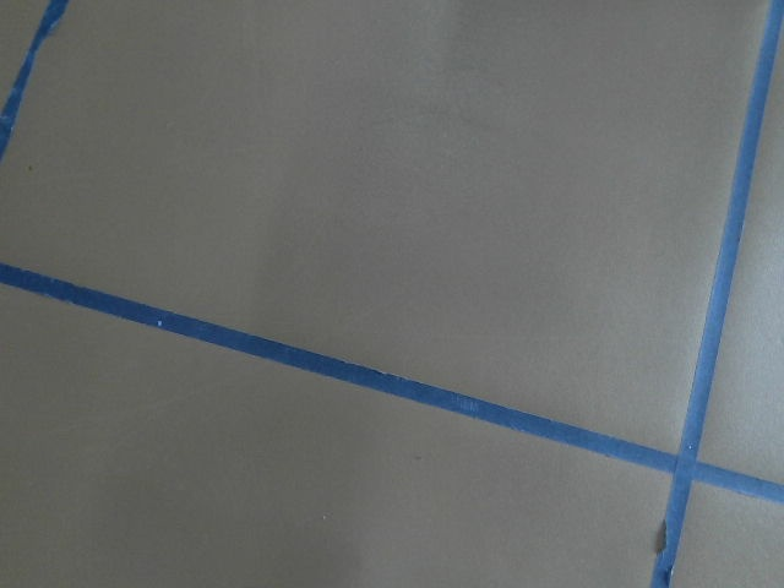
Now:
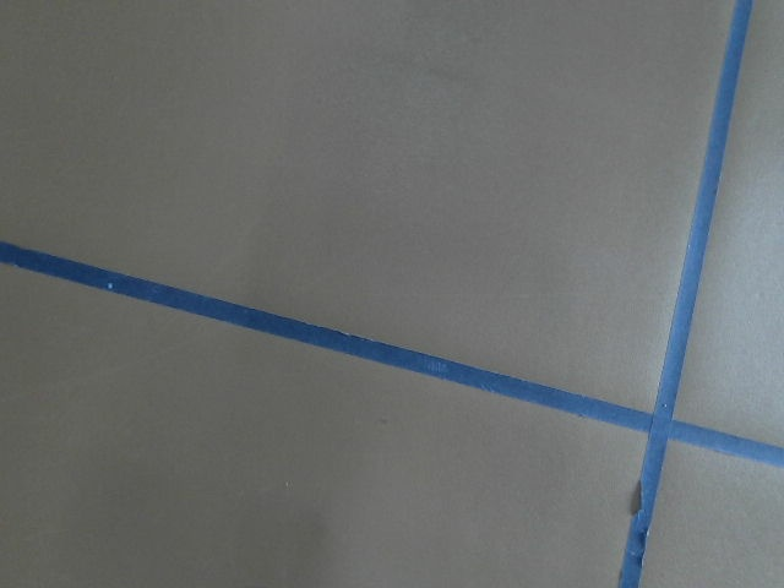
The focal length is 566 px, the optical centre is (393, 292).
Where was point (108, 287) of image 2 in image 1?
[158, 324]
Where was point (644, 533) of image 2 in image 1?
[669, 572]
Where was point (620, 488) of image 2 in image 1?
[645, 527]
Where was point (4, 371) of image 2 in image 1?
[58, 404]
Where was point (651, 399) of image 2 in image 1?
[675, 441]
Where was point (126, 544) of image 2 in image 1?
[170, 572]
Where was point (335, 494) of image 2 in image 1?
[369, 528]
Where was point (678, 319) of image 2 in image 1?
[702, 363]
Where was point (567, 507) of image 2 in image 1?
[594, 545]
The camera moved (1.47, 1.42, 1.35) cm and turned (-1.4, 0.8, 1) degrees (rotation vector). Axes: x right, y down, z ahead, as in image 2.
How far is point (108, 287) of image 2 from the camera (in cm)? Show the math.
Match in image 1: (158, 324)
Lens distortion: small
Corrected for the turn = (158, 324) rotated by (1.4, -0.8, -1) degrees = (149, 314)
Disparity in x = 149 − 108 = 41 px
Pixels from centre = 149 − 393 = -244 px
Depth = (focal length × move right − pixels from centre × move ahead) ÷ disparity = (566 × 1.47 − (-244) × 1.35) ÷ 41 = (832.02 − (-329.4)) ÷ 41 = 1161.42 ÷ 41 = 28.3 cm
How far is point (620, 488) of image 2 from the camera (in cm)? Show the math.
Match in image 1: (645, 527)
Lens distortion: small
Corrected for the turn = (645, 527) rotated by (1.4, -0.8, -1) degrees = (637, 505)
Disparity in x = 637 − 620 = 17 px
Pixels from centre = 637 − 393 = 244 px
Depth = (focal length × move right − pixels from centre × move ahead) ÷ disparity = (566 × 1.47 − 244 × 1.35) ÷ 17 = (832.02 − 329.4) ÷ 17 = 502.62 ÷ 17 = 29.6 cm
